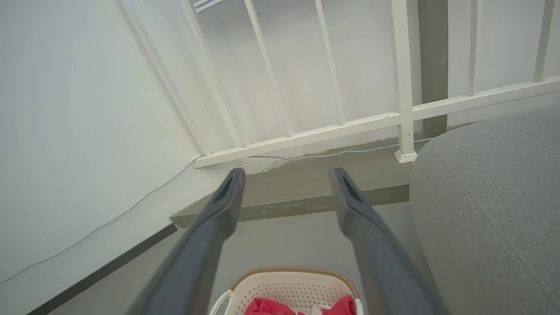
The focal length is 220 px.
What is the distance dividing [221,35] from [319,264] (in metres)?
0.957

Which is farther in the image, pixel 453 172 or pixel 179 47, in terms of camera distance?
pixel 179 47

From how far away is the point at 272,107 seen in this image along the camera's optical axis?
1.033m

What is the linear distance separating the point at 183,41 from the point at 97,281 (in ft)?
3.432

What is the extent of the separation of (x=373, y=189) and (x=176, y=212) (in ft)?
2.748

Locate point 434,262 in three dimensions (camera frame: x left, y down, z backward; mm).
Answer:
(-270, 185, -367)

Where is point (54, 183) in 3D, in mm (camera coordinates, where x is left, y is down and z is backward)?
(787, 89, -709)

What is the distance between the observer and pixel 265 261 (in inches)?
26.89

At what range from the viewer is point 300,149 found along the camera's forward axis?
1047mm

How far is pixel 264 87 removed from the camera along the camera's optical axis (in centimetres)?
99.0

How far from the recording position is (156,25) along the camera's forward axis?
0.763 meters

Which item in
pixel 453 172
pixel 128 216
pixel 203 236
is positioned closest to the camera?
pixel 203 236

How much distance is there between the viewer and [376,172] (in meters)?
0.767

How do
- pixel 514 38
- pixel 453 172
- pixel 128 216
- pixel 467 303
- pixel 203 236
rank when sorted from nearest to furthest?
pixel 203 236 < pixel 467 303 < pixel 453 172 < pixel 514 38 < pixel 128 216

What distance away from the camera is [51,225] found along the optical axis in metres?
0.733

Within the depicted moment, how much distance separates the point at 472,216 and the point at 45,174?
1.128 m

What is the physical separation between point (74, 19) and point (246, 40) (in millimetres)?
580

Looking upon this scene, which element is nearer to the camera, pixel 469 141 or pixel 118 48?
pixel 469 141

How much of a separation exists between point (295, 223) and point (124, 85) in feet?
2.615

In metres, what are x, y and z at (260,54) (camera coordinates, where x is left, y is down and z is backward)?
(0.087, -0.444, -0.921)

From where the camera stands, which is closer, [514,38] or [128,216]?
[514,38]

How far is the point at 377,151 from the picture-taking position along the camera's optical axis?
0.880m

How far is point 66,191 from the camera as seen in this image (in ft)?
2.412
